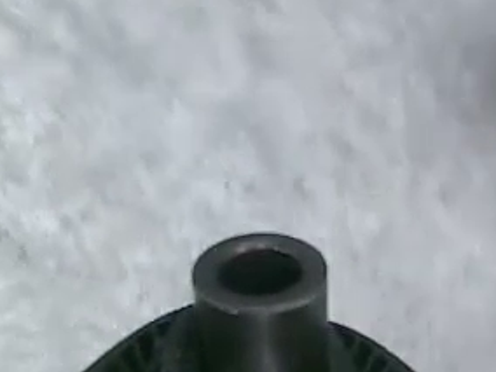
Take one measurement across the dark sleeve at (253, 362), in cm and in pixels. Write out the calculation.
True size ~ 1.9 cm
Opposite edges: (204, 367), (327, 357)
Size in the image = sqrt((327 - 204)**2 + (367 - 357)**2) = 123 px
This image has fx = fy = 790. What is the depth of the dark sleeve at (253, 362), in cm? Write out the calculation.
Depth = focal length * true size / size in the image = 790 * 1.9 / 123 = 12.2 cm
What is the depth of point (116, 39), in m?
0.18
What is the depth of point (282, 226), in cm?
20.2
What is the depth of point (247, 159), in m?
0.19
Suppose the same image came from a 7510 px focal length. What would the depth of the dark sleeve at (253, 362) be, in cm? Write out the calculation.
Depth = focal length * true size / size in the image = 7510 * 1.9 / 123 = 116.0 cm
